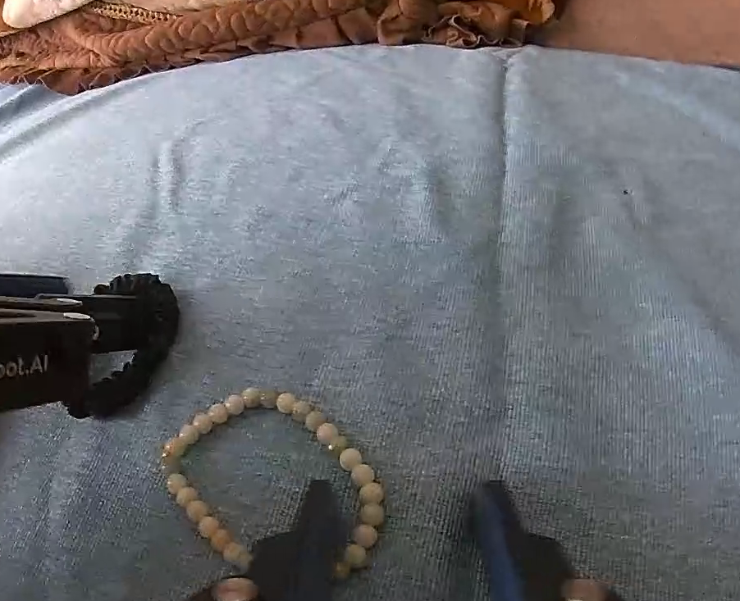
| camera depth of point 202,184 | 229 mm |
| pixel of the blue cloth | 657,289 |
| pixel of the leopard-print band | no leopard-print band in this image |
